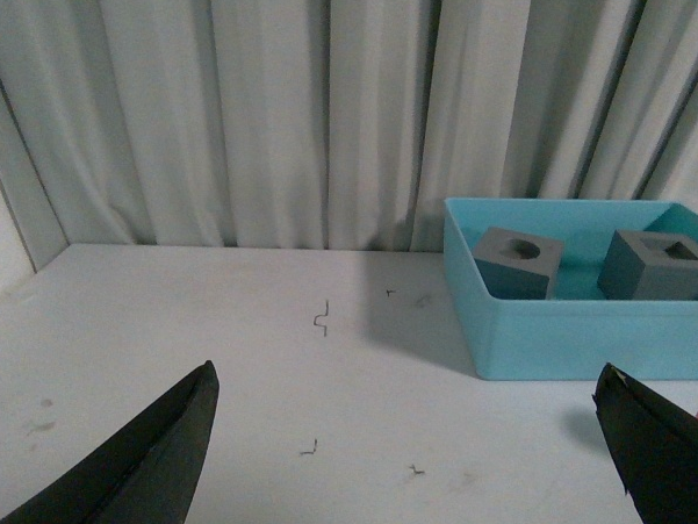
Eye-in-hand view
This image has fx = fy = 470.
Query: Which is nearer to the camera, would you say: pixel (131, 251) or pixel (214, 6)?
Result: Pixel (214, 6).
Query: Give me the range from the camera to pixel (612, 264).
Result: 568 millimetres.
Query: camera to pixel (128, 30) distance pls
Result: 512 millimetres.
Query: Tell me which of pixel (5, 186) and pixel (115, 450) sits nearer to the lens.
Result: Pixel (115, 450).
